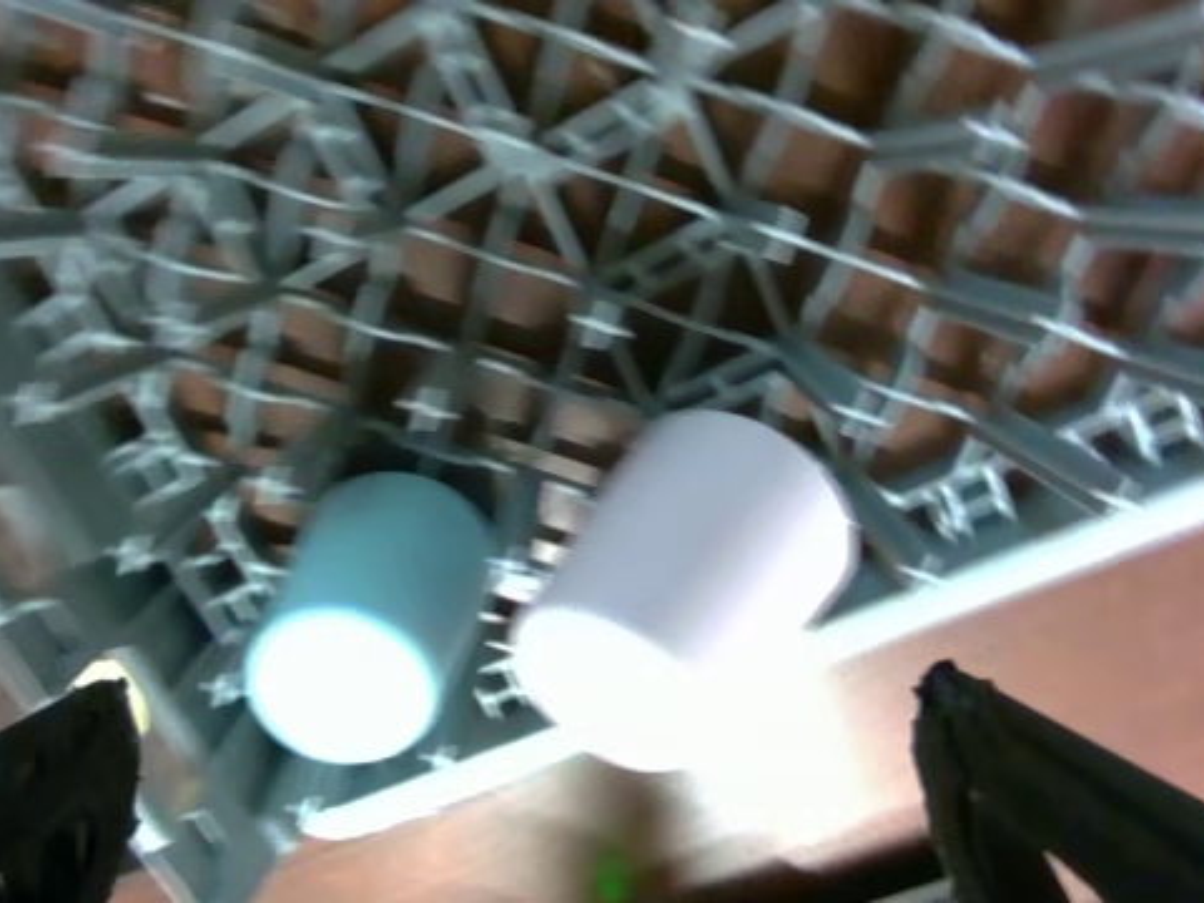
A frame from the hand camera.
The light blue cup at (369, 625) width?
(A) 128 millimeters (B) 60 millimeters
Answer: B
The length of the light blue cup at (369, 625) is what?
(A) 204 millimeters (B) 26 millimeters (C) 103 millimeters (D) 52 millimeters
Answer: C
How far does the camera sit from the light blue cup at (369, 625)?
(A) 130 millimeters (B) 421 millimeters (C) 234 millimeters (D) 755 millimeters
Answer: C
